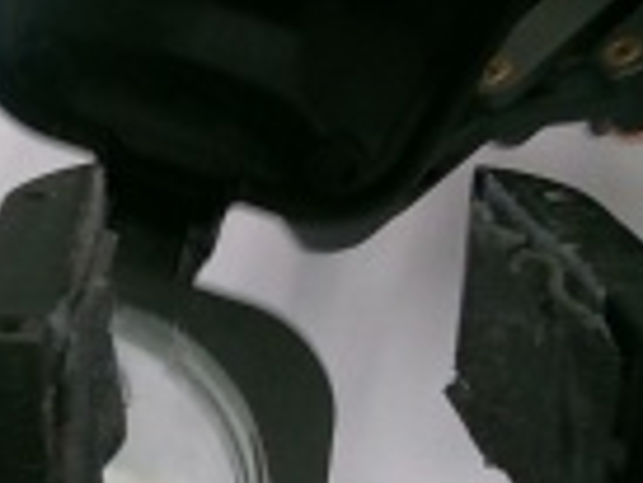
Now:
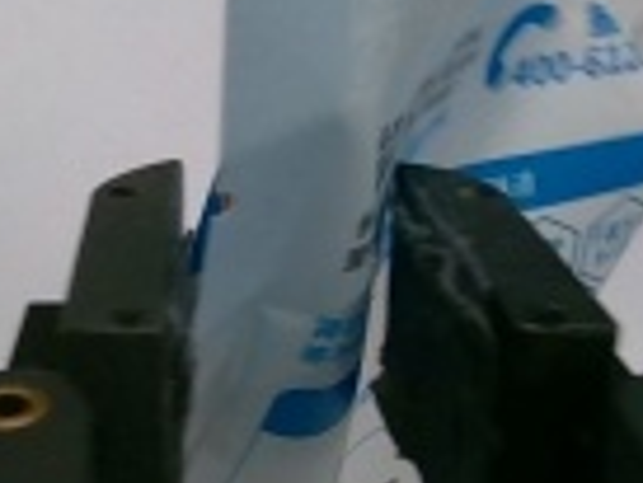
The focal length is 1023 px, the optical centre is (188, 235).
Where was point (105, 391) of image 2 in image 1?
on the gripper
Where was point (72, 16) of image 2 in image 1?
out of view
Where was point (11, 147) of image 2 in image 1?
out of view
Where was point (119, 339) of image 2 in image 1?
on the gripper
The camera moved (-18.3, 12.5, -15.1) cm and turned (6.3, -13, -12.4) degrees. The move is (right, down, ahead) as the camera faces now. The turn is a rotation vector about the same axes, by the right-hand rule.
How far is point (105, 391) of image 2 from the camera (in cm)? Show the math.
In image 1: it moves with the camera, so can't triangulate
Depth by eye ≈ 7.8 cm
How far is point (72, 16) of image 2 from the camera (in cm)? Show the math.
In image 1: out of view, so can't triangulate
Depth by eye ≈ 33.0 cm
